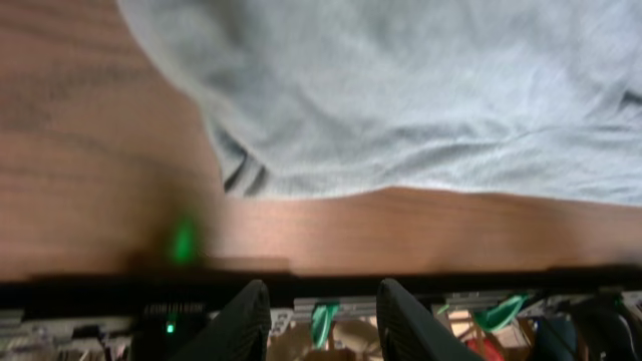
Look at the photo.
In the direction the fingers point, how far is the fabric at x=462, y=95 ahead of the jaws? 9.4 cm
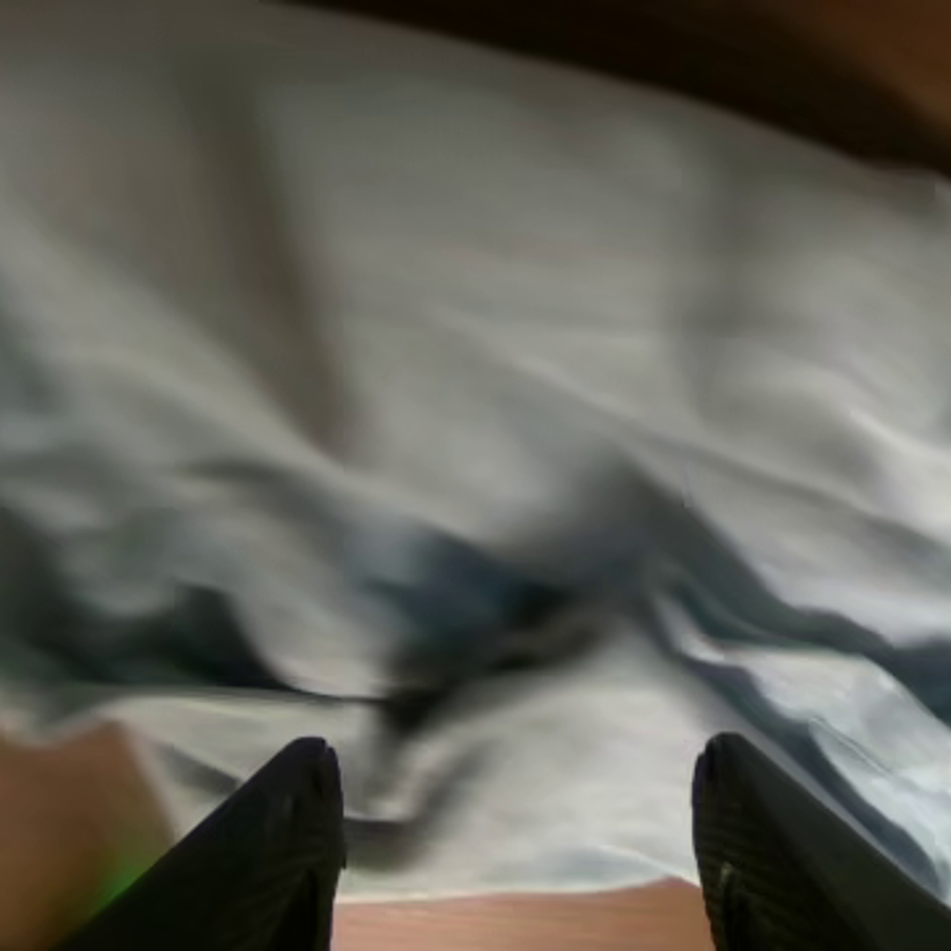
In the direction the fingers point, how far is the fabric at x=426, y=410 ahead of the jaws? 5.1 cm
